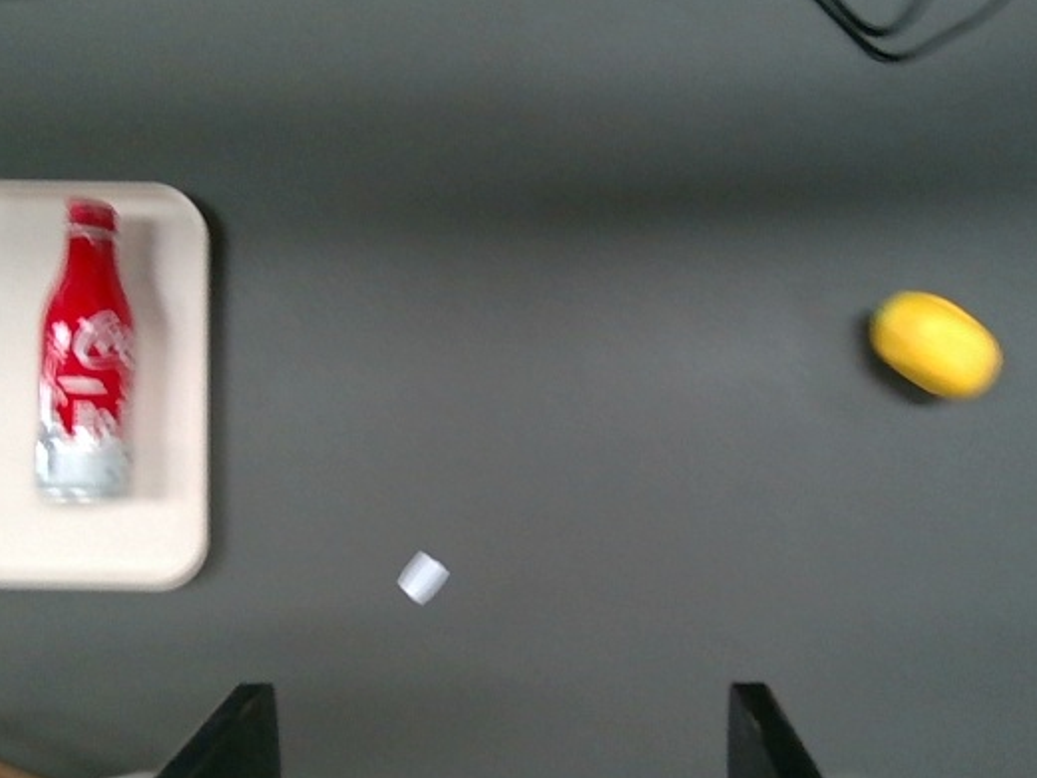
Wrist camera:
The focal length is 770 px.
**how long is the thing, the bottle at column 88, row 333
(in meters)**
About 0.20 m.

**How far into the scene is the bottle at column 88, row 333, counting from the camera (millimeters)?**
481 mm.

